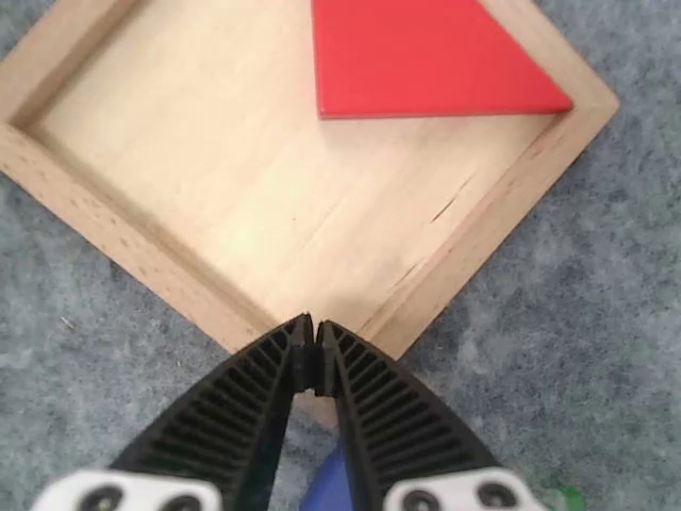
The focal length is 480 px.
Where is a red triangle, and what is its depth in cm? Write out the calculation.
Position in the image: (394, 58)
Edge pixels: (316, 58), (530, 58)
Span in pixels = 530 − 316 = 214 px
True span ≈ 5.7 cm
Distance from the camera = focal length × true span / span in pixels = 480 × 5.7 / 214 = 12.8 cm
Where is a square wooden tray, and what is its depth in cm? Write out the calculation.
Position in the image: (162, 125)
Edge pixels: (12, 178), (557, 178)
Span in pixels = 557 − 12 = 545 px
True span ≈ 14.1 cm
Distance from the camera = focal length × true span / span in pixels = 480 × 14.1 / 545 = 12.4 cm
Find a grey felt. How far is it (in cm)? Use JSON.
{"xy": [554, 353], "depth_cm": 14.9}
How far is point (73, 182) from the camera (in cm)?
11.9
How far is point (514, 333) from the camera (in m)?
0.146
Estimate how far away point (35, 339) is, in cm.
12.9
